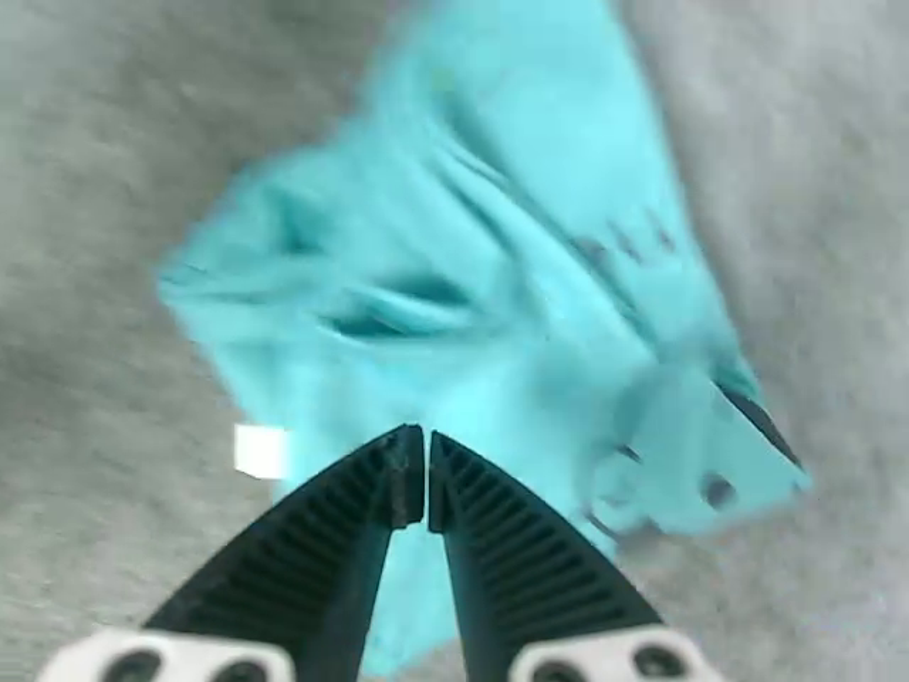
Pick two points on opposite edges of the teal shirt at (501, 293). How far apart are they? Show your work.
Real span ≈ 14.2 cm
Edge pixels: (238, 401), (687, 217)
Apparent span = sqrt((687 - 238)^2 + (401 - 217)^2) = 485 px
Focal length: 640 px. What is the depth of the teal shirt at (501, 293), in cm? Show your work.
Distance from the camera = focal length * real span / apparent span = 640 * 14.2 / 485 = 18.7 cm
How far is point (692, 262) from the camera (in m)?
0.18
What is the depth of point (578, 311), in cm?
18.6
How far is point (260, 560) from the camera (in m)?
0.09
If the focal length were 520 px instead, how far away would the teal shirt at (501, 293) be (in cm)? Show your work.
Distance from the camera = focal length * real span / apparent span = 520 * 14.2 / 485 = 15.2 cm
